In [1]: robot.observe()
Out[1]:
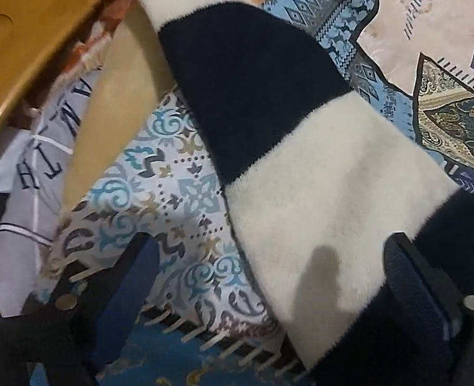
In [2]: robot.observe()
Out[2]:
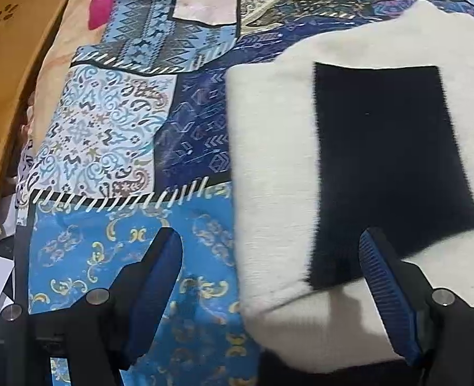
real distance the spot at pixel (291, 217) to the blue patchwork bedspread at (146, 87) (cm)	20
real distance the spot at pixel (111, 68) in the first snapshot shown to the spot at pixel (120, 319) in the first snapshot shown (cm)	17
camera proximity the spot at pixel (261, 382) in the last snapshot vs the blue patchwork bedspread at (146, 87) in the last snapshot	spot at pixel (261, 382) in the last snapshot
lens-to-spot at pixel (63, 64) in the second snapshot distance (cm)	33
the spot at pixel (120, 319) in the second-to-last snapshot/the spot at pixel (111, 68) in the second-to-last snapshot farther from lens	spot at pixel (111, 68) in the second-to-last snapshot
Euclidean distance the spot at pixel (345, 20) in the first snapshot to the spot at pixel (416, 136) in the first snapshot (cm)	13
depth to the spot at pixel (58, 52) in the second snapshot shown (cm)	35
